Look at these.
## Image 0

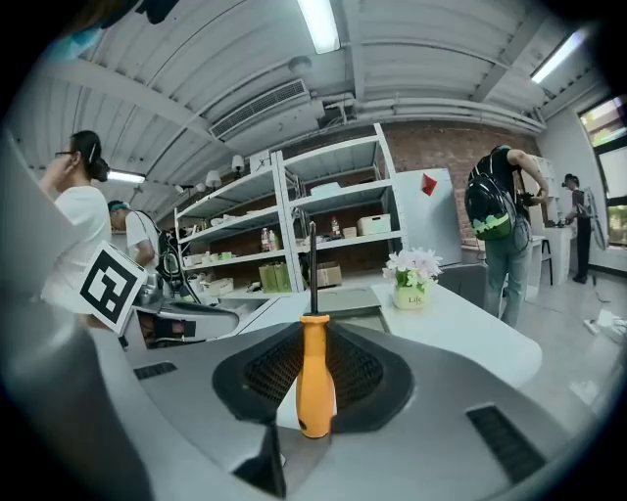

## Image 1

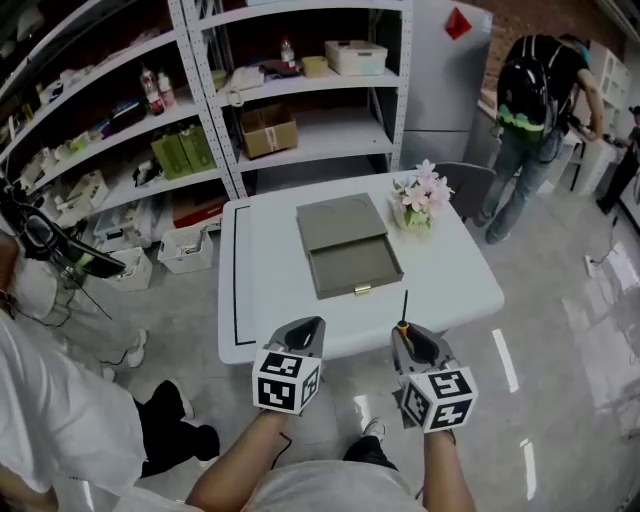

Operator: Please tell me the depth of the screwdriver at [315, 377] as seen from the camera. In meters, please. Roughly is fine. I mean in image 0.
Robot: Approximately 0.1 m.
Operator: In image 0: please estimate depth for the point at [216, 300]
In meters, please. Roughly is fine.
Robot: About 2.0 m.
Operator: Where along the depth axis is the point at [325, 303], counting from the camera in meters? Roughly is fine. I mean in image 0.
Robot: Estimated at 0.5 m.
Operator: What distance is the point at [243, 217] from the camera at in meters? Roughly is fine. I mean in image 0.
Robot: I'd say 1.4 m.
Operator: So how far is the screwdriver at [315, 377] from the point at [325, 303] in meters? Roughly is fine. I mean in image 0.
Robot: About 0.4 m, straight-line.
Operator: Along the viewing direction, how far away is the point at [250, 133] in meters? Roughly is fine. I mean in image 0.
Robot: Somewhere near 1.5 m.
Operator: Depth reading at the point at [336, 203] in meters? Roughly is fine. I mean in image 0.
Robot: The point at [336, 203] sits about 1.5 m away.
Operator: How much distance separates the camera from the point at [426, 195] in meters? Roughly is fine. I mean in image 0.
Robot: The camera is 1.0 m from the point at [426, 195].
